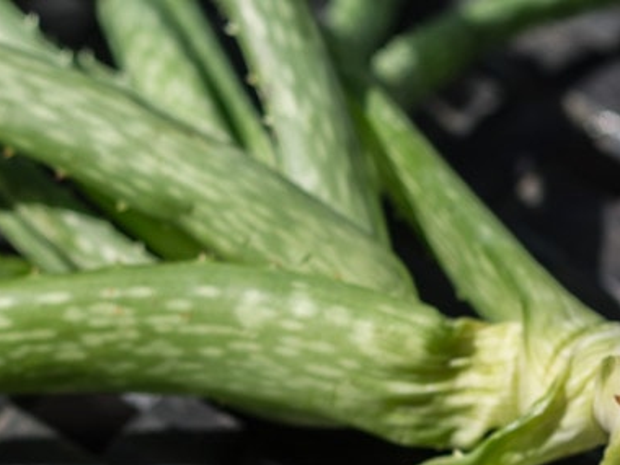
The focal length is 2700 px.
depth from camera for the aloe leaf at (462, 225)
In m, please. Number only. Answer: 0.384
